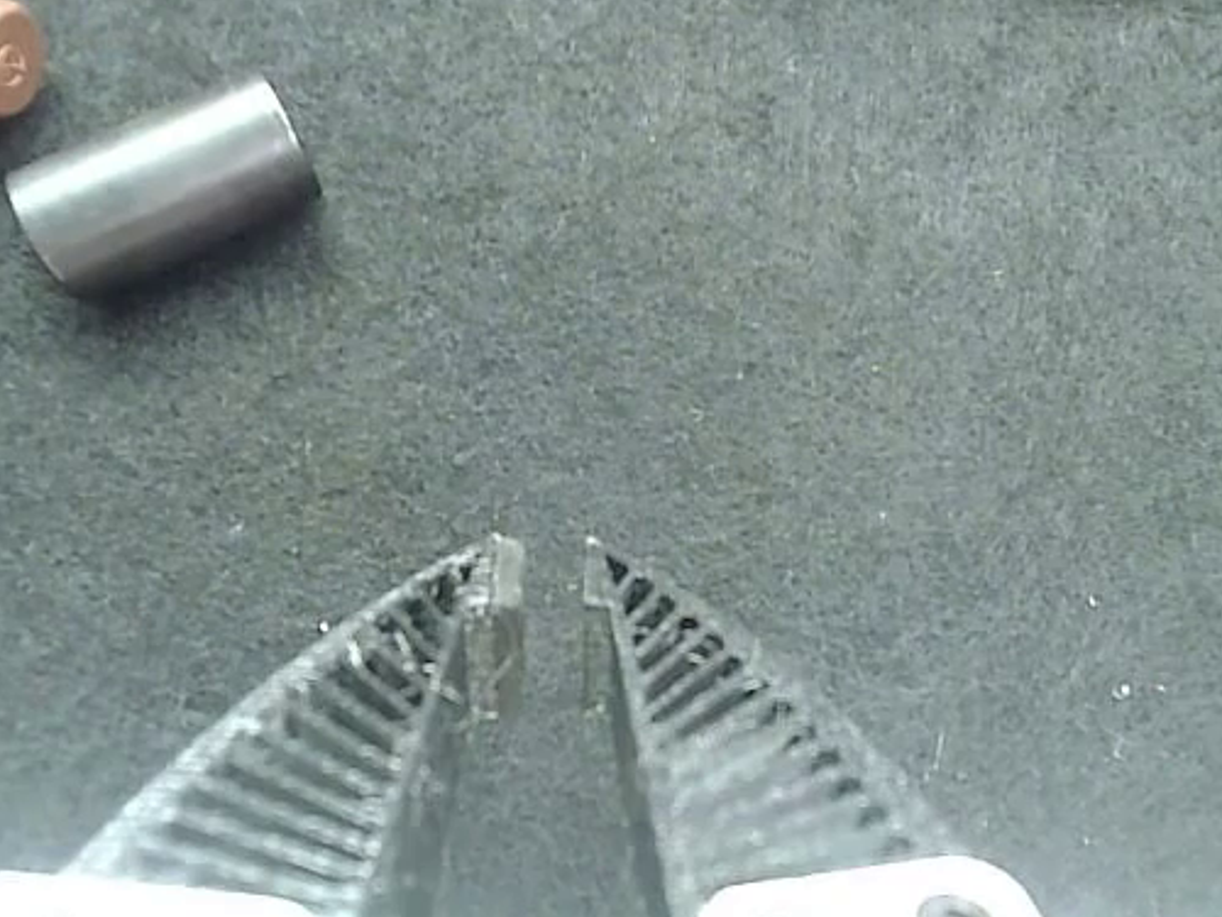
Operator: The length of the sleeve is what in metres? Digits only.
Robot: 0.036
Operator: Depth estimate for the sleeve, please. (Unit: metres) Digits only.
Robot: 0.145
